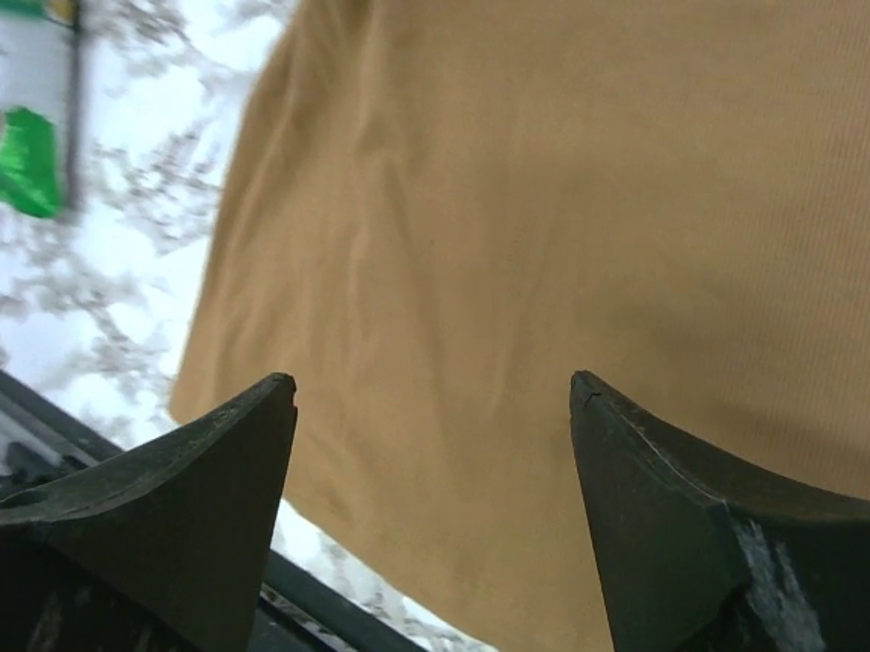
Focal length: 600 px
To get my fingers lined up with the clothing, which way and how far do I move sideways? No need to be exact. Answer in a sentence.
The left-right offset of the clothing with respect to the end effector is 36 mm right.
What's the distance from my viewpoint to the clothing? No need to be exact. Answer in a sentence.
The clothing has a depth from the camera of 232 mm.
